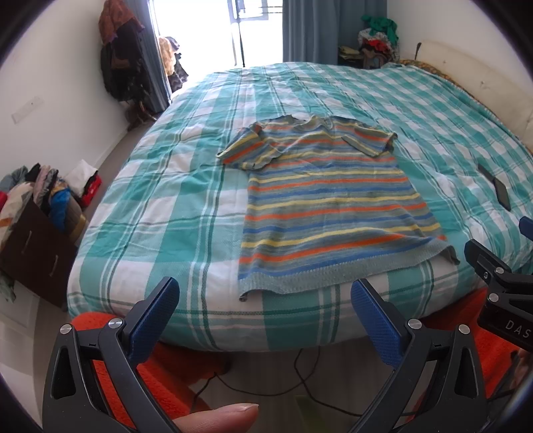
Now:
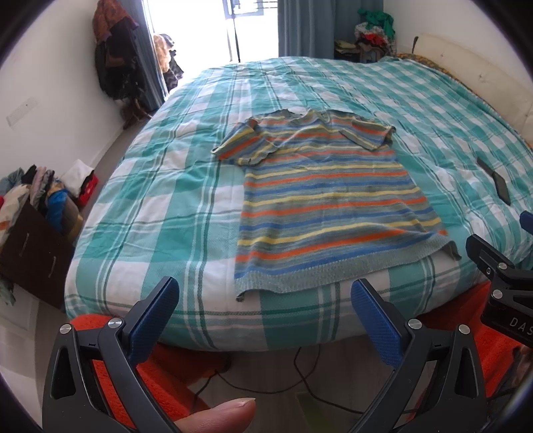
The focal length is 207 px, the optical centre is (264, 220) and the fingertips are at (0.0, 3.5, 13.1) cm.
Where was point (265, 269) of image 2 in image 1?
[267, 270]
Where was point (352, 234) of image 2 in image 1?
[353, 238]
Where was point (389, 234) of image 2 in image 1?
[389, 239]
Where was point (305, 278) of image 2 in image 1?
[306, 280]
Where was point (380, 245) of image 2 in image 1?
[379, 250]
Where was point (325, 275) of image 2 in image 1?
[326, 277]
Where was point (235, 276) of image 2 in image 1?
[238, 277]
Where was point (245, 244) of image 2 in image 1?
[248, 247]
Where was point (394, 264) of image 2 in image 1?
[393, 268]
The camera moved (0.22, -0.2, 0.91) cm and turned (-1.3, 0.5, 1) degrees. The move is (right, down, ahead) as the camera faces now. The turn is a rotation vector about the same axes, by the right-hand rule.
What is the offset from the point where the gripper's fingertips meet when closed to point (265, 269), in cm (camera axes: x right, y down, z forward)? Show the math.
In image 1: (267, 270)
Lens distortion: small
Corrected for the turn = (267, 270) rotated by (1.3, -0.5, -1) degrees = (266, 265)
Parallax in y = 265 - 269 = -4 px, too small to triangulate
Depth by eye ≈ 25.5 cm
Right of the camera = (x - centre x) · depth / focal length = (265 - 264) · 25.5 / 207 = 0.1 cm
Down from the camera = (y - centre y) · depth / focal length = (269 - 220) · 25.5 / 207 = 6.0 cm
From the fingertips = (right, down, depth) - fingertips = (0.1, 6.0, 25.5) - (0.0, 3.5, 13.1) = (0.1, 2.5, 12.4) cm
Between the fingers? no
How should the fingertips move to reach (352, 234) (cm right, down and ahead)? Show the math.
In image 1: (353, 238)
Lens distortion: small
Corrected for the turn = (353, 238) rotated by (1.3, -0.5, -1) degrees = (351, 232)
Parallax in y = 232 - 234 = -2 px, too small to triangulate
Depth by eye ≈ 27.8 cm
Right of the camera ≈ 12.8 cm
Down from the camera ≈ 1.9 cm
From the fingertips = (right, down, depth) - fingertips = (12.8, 1.9, 27.8) - (0.0, 3.5, 13.1) = (12.8, -1.6, 14.7) cm
Between the fingers? no
